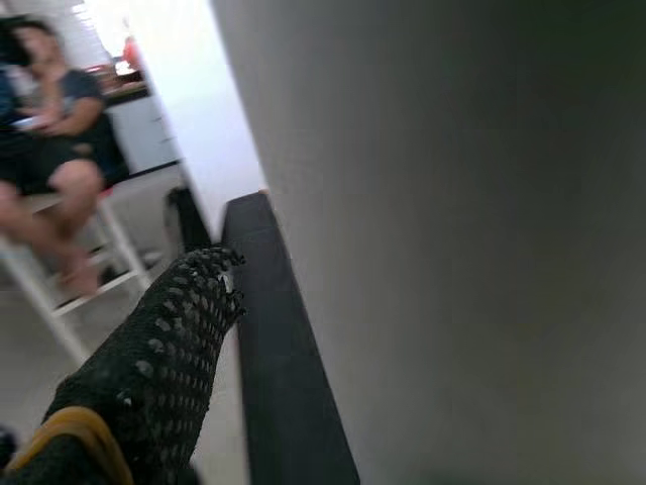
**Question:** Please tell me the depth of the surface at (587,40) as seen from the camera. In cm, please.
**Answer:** 8.6 cm

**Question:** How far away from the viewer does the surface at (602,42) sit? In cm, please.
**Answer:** 8.5 cm

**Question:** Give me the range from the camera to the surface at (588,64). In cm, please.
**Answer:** 8.7 cm

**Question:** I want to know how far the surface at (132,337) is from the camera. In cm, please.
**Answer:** 6.7 cm

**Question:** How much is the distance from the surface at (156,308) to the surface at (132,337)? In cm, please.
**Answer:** 0.7 cm

